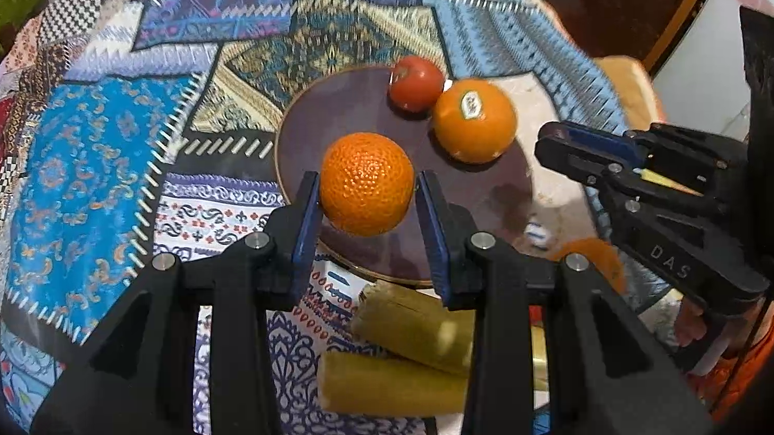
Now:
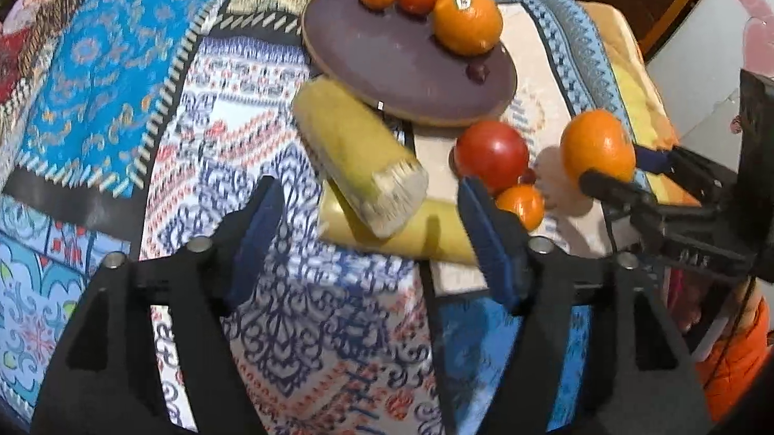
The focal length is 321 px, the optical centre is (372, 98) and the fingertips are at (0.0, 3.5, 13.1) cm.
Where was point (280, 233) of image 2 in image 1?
[281, 403]
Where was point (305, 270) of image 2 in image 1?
out of view
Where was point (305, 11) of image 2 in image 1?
[279, 131]
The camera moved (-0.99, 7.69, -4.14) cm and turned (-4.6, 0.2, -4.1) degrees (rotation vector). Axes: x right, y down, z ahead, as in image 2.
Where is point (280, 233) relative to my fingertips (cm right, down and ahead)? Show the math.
Match in image 1: (281, 403)
Lens distortion: too large to triangulate
Depth by eye ≈ 15.9 cm
Right of the camera ≈ -5.0 cm
Down from the camera ≈ 7.3 cm
From the fingertips = (right, down, depth) - fingertips = (-5.0, 7.3, 15.9) - (0.0, 3.5, 13.1) = (-5.0, 3.8, 2.8) cm
Between the fingers? no
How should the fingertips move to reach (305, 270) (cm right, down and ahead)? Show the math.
Match in image 1: out of view, so can't triangulate
Depth by eye ≈ 14.6 cm
Right of the camera ≈ -3.4 cm
Down from the camera ≈ 8.9 cm
From the fingertips = (right, down, depth) - fingertips = (-3.4, 8.9, 14.6) - (0.0, 3.5, 13.1) = (-3.4, 5.4, 1.5) cm
Between the fingers? no
